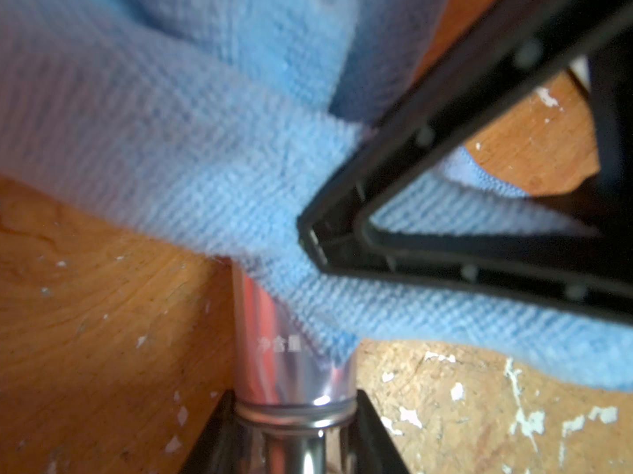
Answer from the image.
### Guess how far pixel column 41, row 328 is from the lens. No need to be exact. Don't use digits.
eighty-two millimetres

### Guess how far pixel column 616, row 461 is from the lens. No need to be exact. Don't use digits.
one hundred thirty-six millimetres

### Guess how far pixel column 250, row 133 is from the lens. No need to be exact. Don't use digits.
fifty-seven millimetres

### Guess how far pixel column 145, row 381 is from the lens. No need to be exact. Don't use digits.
eighty-eight millimetres

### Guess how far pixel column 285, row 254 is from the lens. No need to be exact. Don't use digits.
sixty-nine millimetres

